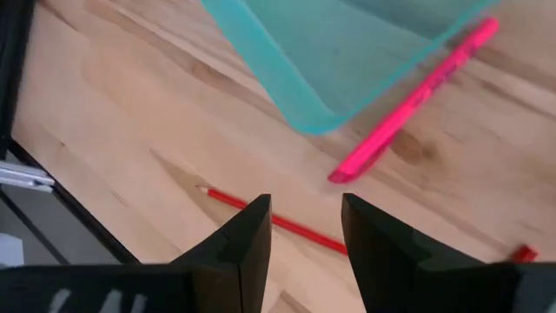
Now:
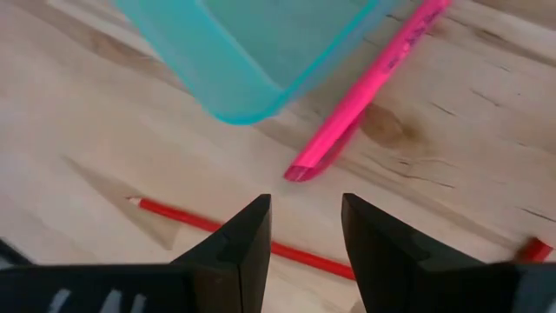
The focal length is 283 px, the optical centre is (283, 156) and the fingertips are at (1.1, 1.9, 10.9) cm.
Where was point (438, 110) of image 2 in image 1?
[451, 138]
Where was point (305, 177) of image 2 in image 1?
[344, 181]
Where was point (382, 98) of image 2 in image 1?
[409, 126]
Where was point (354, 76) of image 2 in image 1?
[389, 108]
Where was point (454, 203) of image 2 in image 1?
[461, 212]
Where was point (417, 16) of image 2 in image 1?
[439, 70]
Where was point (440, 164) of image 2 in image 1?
[452, 181]
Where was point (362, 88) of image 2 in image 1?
[396, 117]
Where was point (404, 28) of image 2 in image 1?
[429, 77]
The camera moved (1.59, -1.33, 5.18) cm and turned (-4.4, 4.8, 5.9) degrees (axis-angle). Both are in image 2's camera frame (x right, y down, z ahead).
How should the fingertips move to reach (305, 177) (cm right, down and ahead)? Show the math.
Match in image 1: (344, 181)
Lens distortion: small
Corrected for the turn = (344, 181) rotated by (4.4, -4.8, -5.9) degrees = (321, 154)
Disparity in y = 154 - 177 = -23 px
Pixels from centre = 154 - 156 = -2 px
Depth = (focal length * move down - pixels from centre * move ahead) / disparity = (283 * (-1.33) - (-2) * 5.18) / (-23) = (-376.39 - (-10.36)) / (-23) = -366.03 / (-23) = 15.9 cm
Right of the camera = (x - centre x) * depth / focal length = (305 - 283) * 15.9 / 283 = 1.2 cm
Down from the camera = (y - centre y) * depth / focal length = (177 - 156) * 15.9 / 283 = 1.2 cm
Offset = (right, down, depth) - fingertips = (1.2, 1.2, 15.9) - (1.1, 1.9, 10.9) = (0.1, -0.7, 5.0) cm
Would the fingertips close on that exact spot? no
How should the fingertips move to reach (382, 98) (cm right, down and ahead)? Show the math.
Match in image 1: (409, 126)
Lens distortion: small
Corrected for the turn = (409, 126) rotated by (4.4, -4.8, -5.9) degrees = (378, 94)
Disparity in x = 378 - 382 = -4 px, too small to triangulate
Depth by eye: about 14.5 cm
Right of the camera = (x - centre x) * depth / focal length = (382 - 283) * 14.5 / 283 = 5.1 cm
Down from the camera = (y - centre y) * depth / focal length = (98 - 156) * 14.5 / 283 = -3.0 cm
Offset = (right, down, depth) - fingertips = (5.1, -3.0, 14.5) - (1.1, 1.9, 10.9) = (4.0, -4.9, 3.6) cm
Would the fingertips close on that exact spot? no
